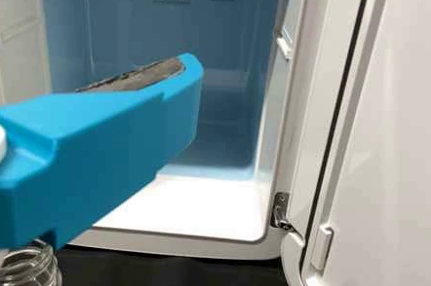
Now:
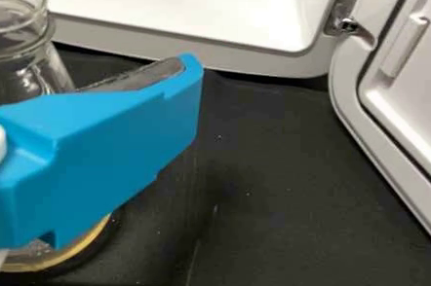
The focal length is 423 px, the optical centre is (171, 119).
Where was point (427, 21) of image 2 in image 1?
[331, 232]
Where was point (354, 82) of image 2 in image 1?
[298, 268]
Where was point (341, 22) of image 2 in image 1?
[279, 223]
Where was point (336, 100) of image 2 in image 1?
[289, 279]
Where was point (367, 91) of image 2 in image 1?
[306, 278]
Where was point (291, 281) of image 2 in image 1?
out of view
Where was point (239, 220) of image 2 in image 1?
out of view
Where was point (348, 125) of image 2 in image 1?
out of view
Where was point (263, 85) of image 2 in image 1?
[233, 267]
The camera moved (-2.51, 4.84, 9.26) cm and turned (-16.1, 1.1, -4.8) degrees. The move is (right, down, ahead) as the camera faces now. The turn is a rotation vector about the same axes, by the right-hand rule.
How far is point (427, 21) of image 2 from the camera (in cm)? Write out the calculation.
Same point in image 1: (331, 232)
Lens distortion: small
Corrected for the turn = (331, 232) rotated by (16.1, -1.1, 4.8) degrees = (311, 122)
Parallax in x = 311 - 427 = -116 px
Pixels from centre = 311 - 171 = 140 px
Depth = (focal length · move right - pixels from centre · move ahead) / parallax = (423 · (-2.51) - 140 · 9.26) / (-116) = (-1061.73 - 1296.4) / (-116) = -2358.13 / (-116) = 20.3 cm
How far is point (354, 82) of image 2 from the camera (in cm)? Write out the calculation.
Same point in image 1: (298, 268)
Lens distortion: small
Corrected for the turn = (298, 268) rotated by (16.1, -1.1, 4.8) degrees = (275, 152)
Parallax in x = 275 - 354 = -79 px
Pixels from centre = 275 - 171 = 104 px
Depth = (focal length · move right - pixels from centre · move ahead) / parallax = (423 · (-2.51) - 104 · 9.26) / (-79) = (-1061.73 - 963.04) / (-79) = -2024.77 / (-79) = 25.6 cm
